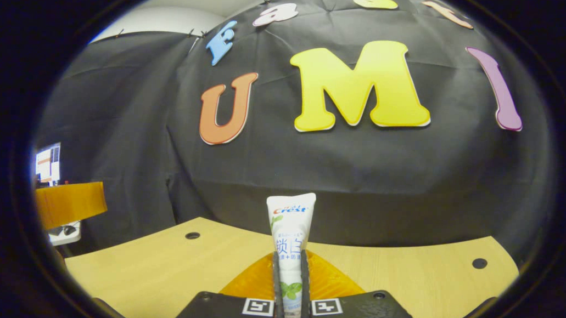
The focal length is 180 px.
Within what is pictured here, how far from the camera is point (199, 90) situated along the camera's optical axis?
70.6 cm

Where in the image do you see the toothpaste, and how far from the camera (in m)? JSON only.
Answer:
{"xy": [290, 238], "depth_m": 0.128}

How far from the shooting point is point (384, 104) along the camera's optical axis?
0.358 metres

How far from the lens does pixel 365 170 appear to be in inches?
14.53

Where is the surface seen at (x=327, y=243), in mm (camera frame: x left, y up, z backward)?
(-114, -247, -396)

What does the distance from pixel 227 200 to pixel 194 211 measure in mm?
256

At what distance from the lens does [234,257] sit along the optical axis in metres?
0.346

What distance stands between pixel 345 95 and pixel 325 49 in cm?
20.5

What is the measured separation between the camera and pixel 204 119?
659mm

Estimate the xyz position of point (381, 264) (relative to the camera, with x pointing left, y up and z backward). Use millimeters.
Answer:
(-201, -239, -254)

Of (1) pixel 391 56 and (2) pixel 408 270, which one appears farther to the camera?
(1) pixel 391 56

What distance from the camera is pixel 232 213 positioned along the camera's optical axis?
0.530 meters

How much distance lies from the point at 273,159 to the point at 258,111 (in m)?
0.182

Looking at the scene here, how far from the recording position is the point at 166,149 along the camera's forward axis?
71.7 cm

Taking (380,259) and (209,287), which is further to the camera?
(380,259)

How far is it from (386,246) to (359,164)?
0.805 feet

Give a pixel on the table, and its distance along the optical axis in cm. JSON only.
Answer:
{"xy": [160, 270], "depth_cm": 25.0}

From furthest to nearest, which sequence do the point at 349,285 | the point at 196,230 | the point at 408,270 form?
1. the point at 196,230
2. the point at 408,270
3. the point at 349,285

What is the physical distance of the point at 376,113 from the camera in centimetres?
36.5
